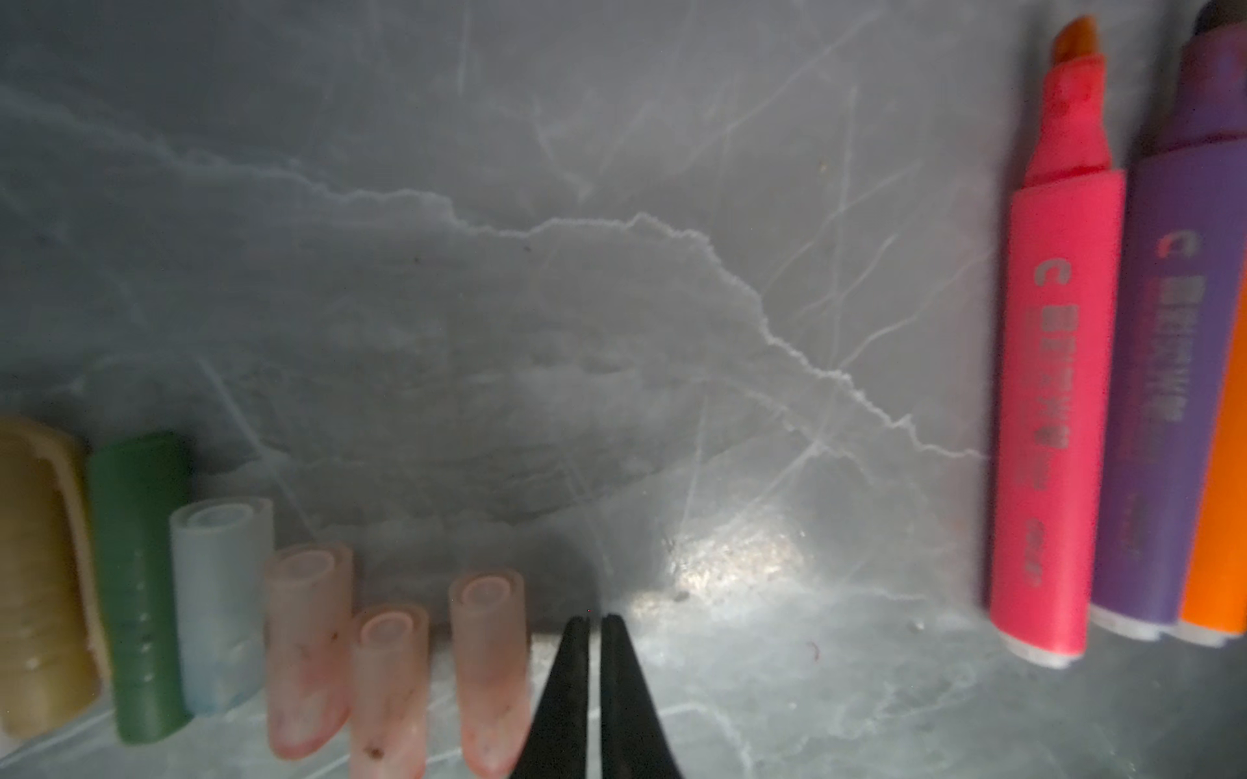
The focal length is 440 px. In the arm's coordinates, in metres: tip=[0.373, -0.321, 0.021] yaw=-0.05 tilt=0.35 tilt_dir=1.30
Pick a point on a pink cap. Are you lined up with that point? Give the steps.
Pink cap: pixel (487, 596)
Where the gripper would land: (594, 645)
Error right in the picture ≈ -0.022 m
Error up in the picture ≈ 0.009 m
Picture right, in the arm's axes = (cos(yaw), sin(yaw)) = (cos(-0.05), sin(-0.05)) = (0.999, -0.050)
Picture up, in the arm's axes = (-sin(yaw), cos(yaw)) = (0.050, 0.999)
Move = error right × picture right + error up × picture up = -0.022 × (0.999, -0.050) + 0.009 × (0.050, 0.999) = (-0.022, 0.010) m
New position = tip + move = (0.373, -0.321) + (-0.022, 0.010) = (0.351, -0.311) m
Length of the move = √((-0.022)² + 0.010²) = 0.024 m
Lined up (within 0.02 m)? 0.024 ≥ 0.02, so no
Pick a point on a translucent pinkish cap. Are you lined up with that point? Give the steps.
Translucent pinkish cap: pixel (387, 628)
Where the gripper would land: (594, 645)
Error right in the picture ≈ -0.043 m
Error up in the picture ≈ 0.005 m
Picture right, in the arm's axes = (cos(yaw), sin(yaw)) = (cos(-0.05), sin(-0.05)) = (0.999, -0.050)
Picture up, in the arm's axes = (-sin(yaw), cos(yaw)) = (0.050, 0.999)
Move = error right × picture right + error up × picture up = -0.043 × (0.999, -0.050) + 0.005 × (0.050, 0.999) = (-0.043, 0.007) m
New position = tip + move = (0.373, -0.321) + (-0.043, 0.007) = (0.330, -0.314) m
Length of the move = √((-0.043)² + 0.007²) = 0.044 m
Lined up (within 0.02 m)? 0.044 ≥ 0.02, so no
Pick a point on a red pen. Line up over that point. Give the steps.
Red pen: pixel (1071, 196)
Where the gripper would land: (594, 645)
Error right in the picture ≈ 0.091 m
Error up in the picture ≈ 0.087 m
Picture right, in the arm's axes = (cos(yaw), sin(yaw)) = (cos(-0.05), sin(-0.05)) = (0.999, -0.050)
Picture up, in the arm's axes = (-sin(yaw), cos(yaw)) = (0.050, 0.999)
Move = error right × picture right + error up × picture up = 0.091 × (0.999, -0.050) + 0.087 × (0.050, 0.999) = (0.095, 0.082) m
New position = tip + move = (0.373, -0.321) + (0.095, 0.082) = (0.468, -0.239) m
Length of the move = √(0.095² + 0.082²) = 0.125 m
Already lined up (within 0.02 m)? 0.125 ≥ 0.02, so no
